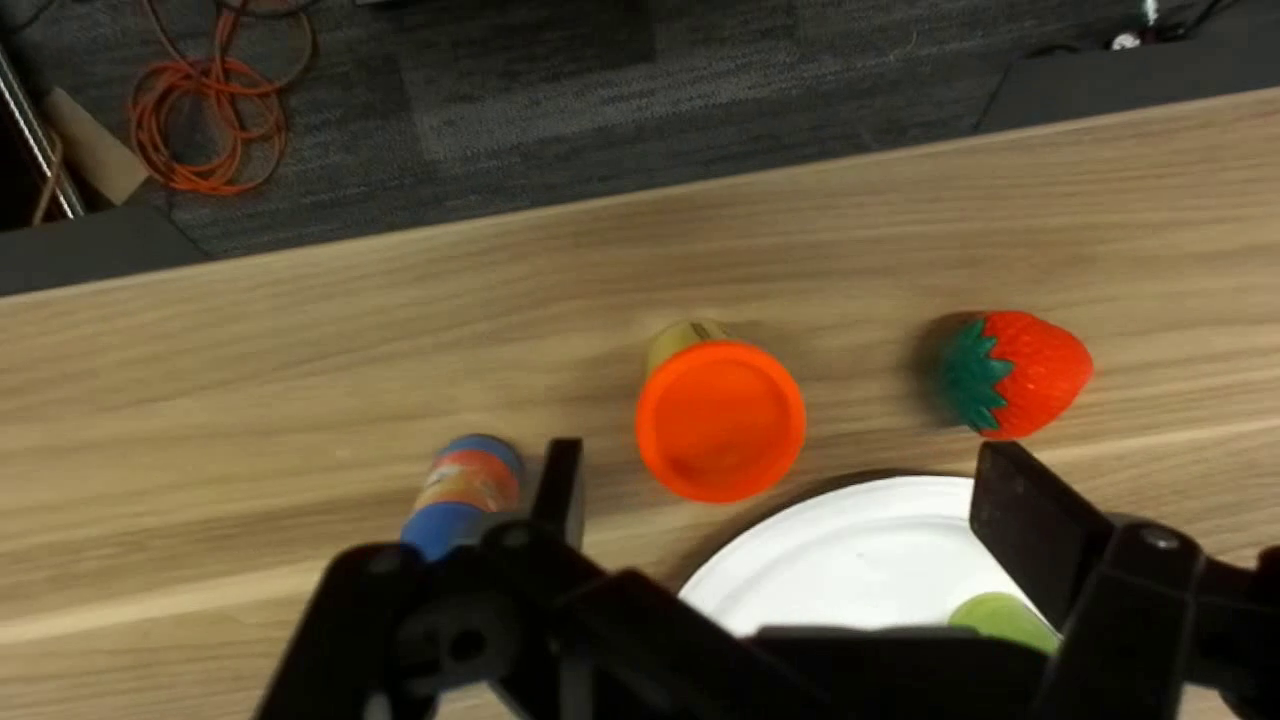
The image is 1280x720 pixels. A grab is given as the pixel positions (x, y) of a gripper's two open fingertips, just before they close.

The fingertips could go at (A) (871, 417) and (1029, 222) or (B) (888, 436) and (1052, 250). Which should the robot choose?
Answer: B

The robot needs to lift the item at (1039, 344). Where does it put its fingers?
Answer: [[936, 435], [1045, 284]]

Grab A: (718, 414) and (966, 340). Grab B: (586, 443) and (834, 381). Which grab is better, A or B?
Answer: B

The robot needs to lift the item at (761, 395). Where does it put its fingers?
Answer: [[606, 433], [809, 351]]

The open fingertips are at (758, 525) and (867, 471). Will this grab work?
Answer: No

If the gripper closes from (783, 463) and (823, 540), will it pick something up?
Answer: Yes

